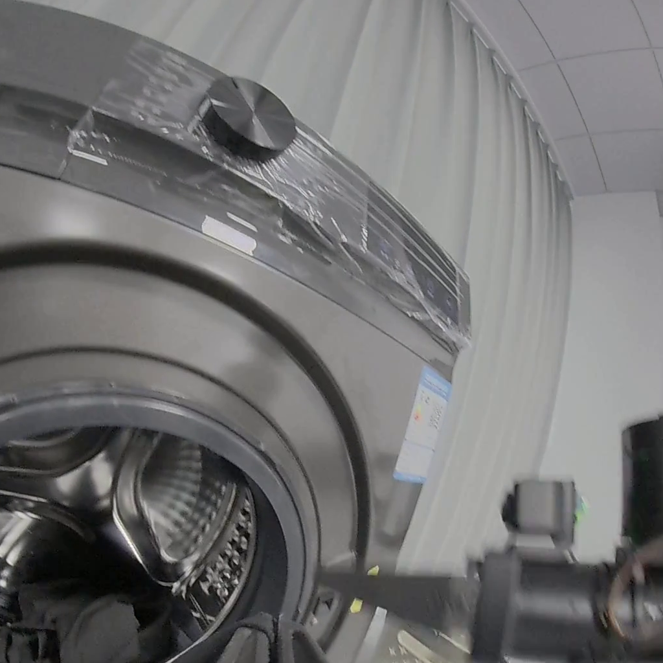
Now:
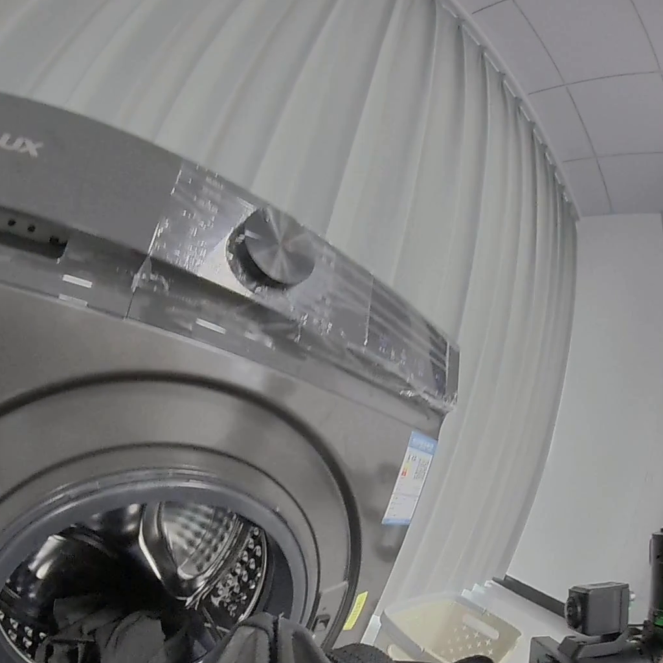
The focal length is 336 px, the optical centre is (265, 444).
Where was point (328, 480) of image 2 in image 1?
[327, 415]
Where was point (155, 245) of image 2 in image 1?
[99, 100]
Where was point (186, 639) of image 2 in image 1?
[168, 628]
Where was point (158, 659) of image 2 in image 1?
[131, 651]
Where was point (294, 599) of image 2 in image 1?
[290, 572]
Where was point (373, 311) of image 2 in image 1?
[371, 211]
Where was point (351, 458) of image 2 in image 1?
[354, 389]
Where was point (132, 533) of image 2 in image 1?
[106, 509]
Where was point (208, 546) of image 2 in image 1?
[195, 527]
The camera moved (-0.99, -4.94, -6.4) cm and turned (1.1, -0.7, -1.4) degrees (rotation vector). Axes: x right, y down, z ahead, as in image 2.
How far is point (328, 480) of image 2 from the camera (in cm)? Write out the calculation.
Same point in image 1: (327, 415)
Lens distortion: small
Corrected for the turn = (327, 415) rotated by (-1.1, 0.7, 1.4) degrees = (332, 423)
Parallax in y = 423 - 480 = -57 px
Pixels from centre = 423 - 444 = -21 px
Depth = (focal length · move down - pixels from centre · move ahead) / parallax = (336 · (-4.94) - (-21) · (-6.4)) / (-57) = (-1659.84 - 134.4) / (-57) = -1794.24 / (-57) = 31.5 cm
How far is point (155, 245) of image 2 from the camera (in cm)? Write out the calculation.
Same point in image 1: (99, 100)
Lens distortion: too large to triangulate
Depth ≈ 17.6 cm
